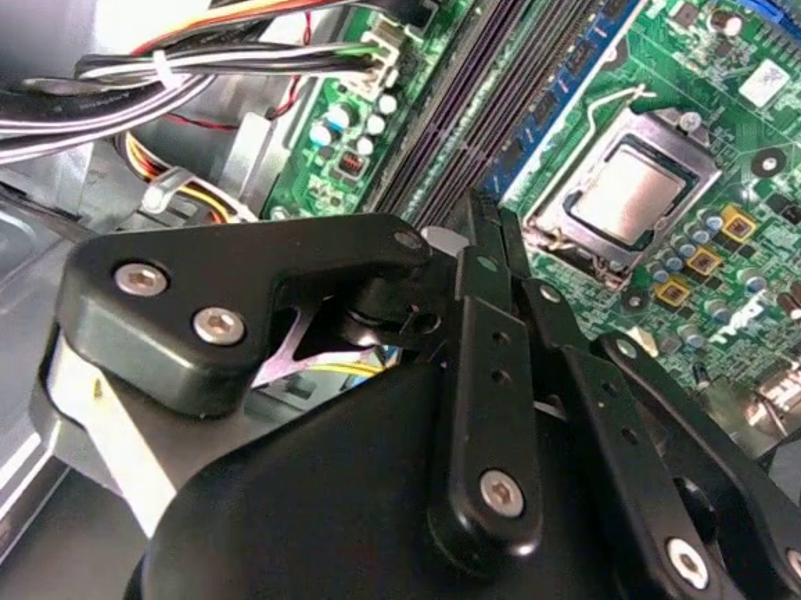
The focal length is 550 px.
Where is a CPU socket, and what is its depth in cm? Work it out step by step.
Position in the image: (620, 194)
Edges: (564, 257), (691, 113)
Size in pixels = √((691 - 564)² + (257 - 113)²) = 192 px
Actual size ≈ 7.1 cm
Depth = focal length × actual size / size in pixels = 550 × 7.1 / 192 = 20.3 cm
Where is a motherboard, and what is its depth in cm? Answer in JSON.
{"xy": [672, 108], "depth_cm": 19.1}
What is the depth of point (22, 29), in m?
0.208
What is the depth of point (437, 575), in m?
0.060
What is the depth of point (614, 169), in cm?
20.1
